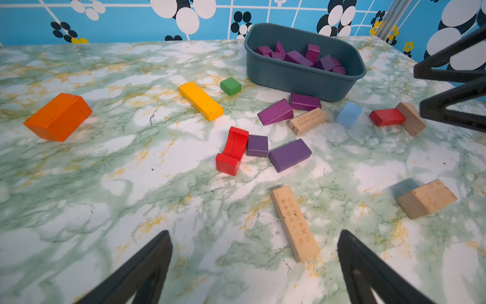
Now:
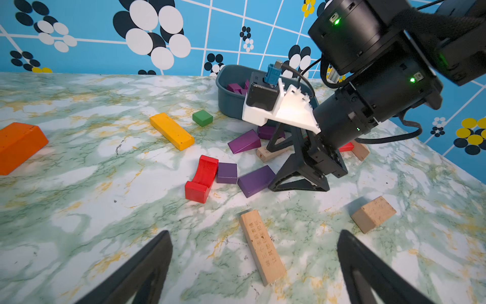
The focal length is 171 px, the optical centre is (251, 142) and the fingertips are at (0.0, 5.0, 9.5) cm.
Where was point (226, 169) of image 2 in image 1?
[256, 142]
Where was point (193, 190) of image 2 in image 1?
[224, 163]
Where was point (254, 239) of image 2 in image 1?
[286, 216]
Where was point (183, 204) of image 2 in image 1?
[215, 176]
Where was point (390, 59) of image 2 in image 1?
out of view
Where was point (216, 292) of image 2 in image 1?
[248, 262]
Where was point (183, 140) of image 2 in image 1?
[212, 110]
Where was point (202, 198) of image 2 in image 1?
[232, 170]
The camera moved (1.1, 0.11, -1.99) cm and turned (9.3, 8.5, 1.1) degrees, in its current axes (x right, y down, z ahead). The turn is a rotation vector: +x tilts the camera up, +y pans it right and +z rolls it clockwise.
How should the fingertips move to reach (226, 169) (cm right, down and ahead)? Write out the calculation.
Same point in image 1: (256, 142)
Lens distortion: small
Without the rotation = (256, 142) rotated by (-9.3, -8.5, -1.1) degrees = (231, 170)
Parallax in x = 231 - 226 = 5 px, too small to triangulate
Depth by eye ~ 27.4 cm
Right of the camera ~ -3.9 cm
Down from the camera ~ 4.1 cm
Offset = (right, down, depth) - fingertips = (-3.9, 4.1, 27.4) - (0.0, 5.0, 9.5) = (-3.9, -0.9, 17.9) cm
Would closing now pinch that exact spot? no
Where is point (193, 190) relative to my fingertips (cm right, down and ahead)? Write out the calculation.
Same point in image 1: (224, 163)
Lens distortion: small
Without the rotation = (224, 163) rotated by (-9.3, -8.5, -1.1) degrees = (196, 194)
Parallax in y = 194 - 190 = 4 px, too small to triangulate
Depth by eye ~ 22.3 cm
Right of the camera ~ -7.5 cm
Down from the camera ~ 5.9 cm
Offset = (right, down, depth) - fingertips = (-7.5, 5.9, 22.3) - (0.0, 5.0, 9.5) = (-7.5, 0.9, 12.8) cm
Would closing now pinch that exact spot? no
